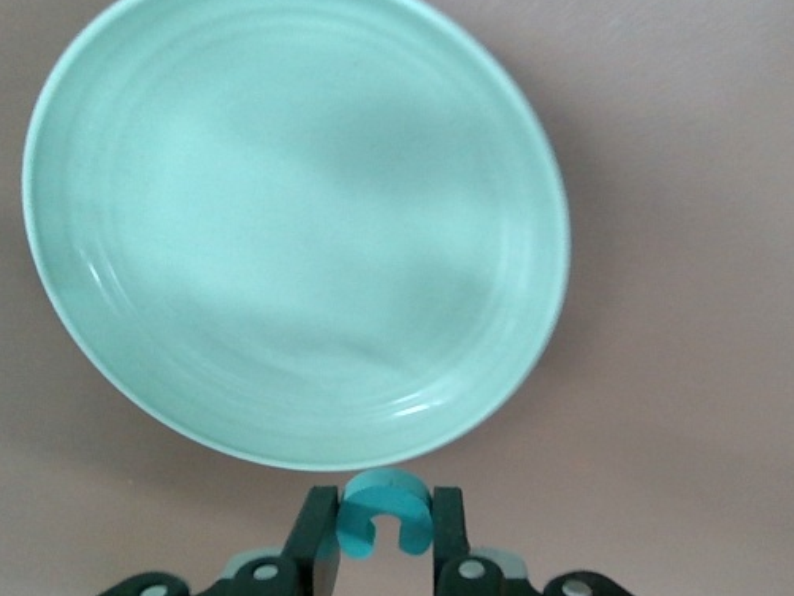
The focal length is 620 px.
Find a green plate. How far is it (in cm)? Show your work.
Position in the image: (290, 211)
Opposite edges: (54, 69), (537, 359)
Apparent size = √((537 - 54)² + (359 - 69)²) = 563 px
Actual size ≈ 19.4 cm
Distance = focal length × actual size / apparent size = 620 × 19.4 / 563 = 21.4 cm
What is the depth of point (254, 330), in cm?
26.0
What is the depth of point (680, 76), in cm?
21.5
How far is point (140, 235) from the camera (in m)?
0.242
